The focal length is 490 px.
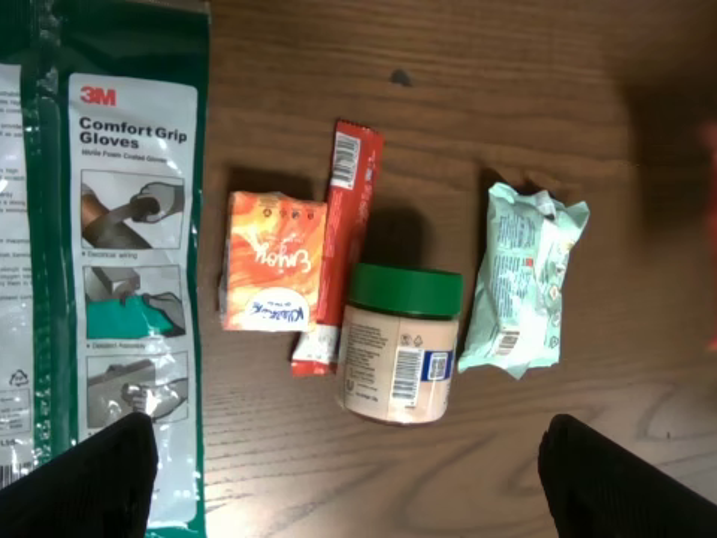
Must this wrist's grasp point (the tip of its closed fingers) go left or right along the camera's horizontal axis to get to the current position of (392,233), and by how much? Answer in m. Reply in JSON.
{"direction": "right", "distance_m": 0.025}

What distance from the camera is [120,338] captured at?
24.7 cm

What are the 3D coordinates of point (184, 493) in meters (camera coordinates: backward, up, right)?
(-0.270, -0.127, -0.099)

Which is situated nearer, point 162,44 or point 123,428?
point 123,428

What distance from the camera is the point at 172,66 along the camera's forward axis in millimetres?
248

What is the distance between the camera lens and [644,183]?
39.7 centimetres

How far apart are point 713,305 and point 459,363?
0.27 m

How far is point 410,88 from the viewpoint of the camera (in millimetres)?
312

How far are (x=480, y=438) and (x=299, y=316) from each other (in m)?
0.18

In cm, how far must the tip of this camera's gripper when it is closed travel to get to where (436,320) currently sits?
17.1

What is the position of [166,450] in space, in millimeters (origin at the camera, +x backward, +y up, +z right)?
(-262, -100, -105)

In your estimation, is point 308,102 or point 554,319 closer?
point 308,102

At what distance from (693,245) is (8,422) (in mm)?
512

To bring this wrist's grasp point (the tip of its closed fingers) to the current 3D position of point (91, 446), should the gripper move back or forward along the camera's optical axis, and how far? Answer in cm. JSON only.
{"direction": "back", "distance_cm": 1.7}

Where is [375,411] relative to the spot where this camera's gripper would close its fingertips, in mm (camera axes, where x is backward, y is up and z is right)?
(-164, -42, 13)

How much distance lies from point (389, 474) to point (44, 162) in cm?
28.0

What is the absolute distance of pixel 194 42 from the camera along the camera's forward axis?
0.25 metres

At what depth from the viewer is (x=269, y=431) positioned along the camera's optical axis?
0.30m

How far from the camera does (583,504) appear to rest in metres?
0.08

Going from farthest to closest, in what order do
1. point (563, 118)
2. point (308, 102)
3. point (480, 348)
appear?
point (563, 118), point (480, 348), point (308, 102)

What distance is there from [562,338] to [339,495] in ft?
0.67

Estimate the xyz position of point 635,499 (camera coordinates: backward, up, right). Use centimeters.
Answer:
(-6.6, -3.1, 3.8)

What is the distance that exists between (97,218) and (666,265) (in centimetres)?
43.1

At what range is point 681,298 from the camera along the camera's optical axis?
42.7 centimetres

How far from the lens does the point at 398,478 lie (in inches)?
13.31

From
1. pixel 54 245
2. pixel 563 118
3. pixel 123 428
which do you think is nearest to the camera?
pixel 123 428

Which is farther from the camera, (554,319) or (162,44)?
(554,319)
